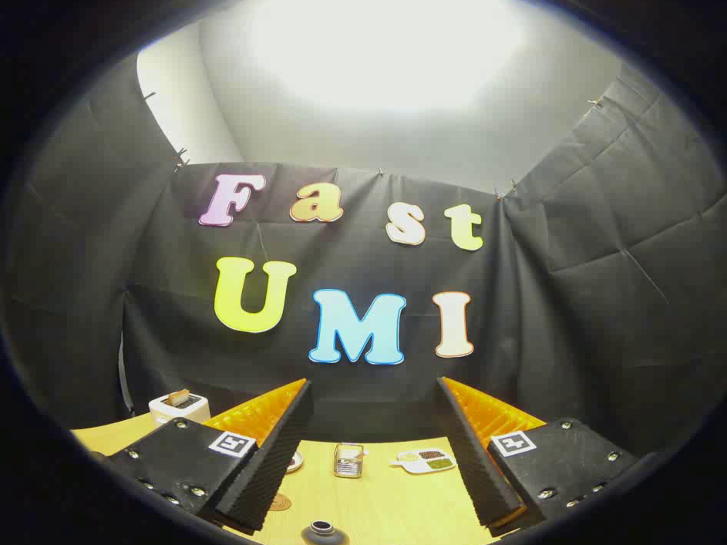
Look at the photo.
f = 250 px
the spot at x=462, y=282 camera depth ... 95.9 cm.
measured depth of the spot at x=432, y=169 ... 228.5 cm.
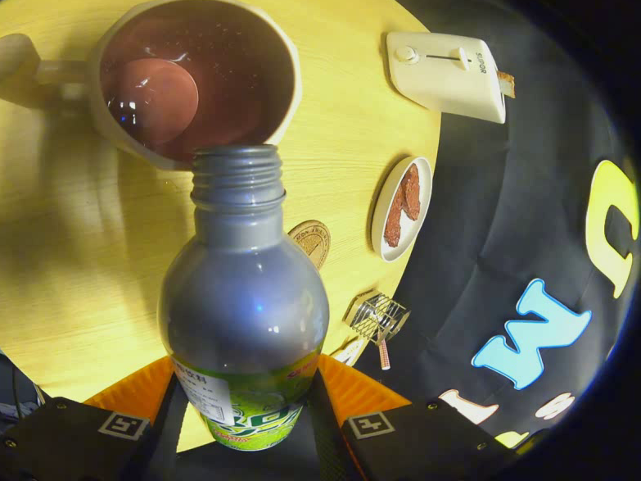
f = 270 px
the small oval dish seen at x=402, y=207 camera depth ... 46.9 cm.
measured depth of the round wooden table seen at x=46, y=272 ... 12.5 cm.
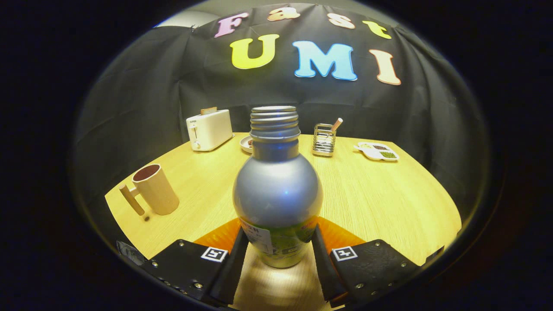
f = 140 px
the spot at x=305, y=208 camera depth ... 7.9 cm.
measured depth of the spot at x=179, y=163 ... 45.6 cm.
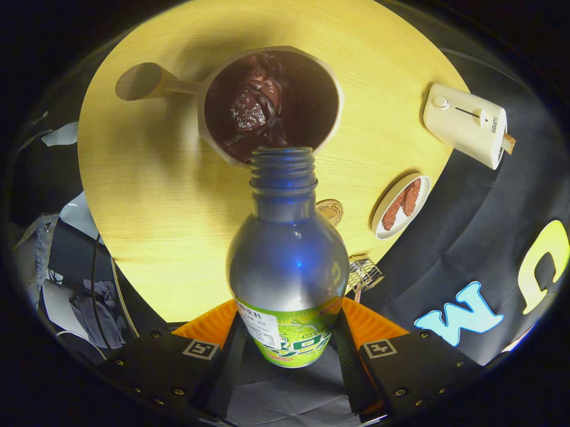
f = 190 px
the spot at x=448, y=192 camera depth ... 47.3 cm.
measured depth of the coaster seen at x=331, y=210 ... 33.6 cm.
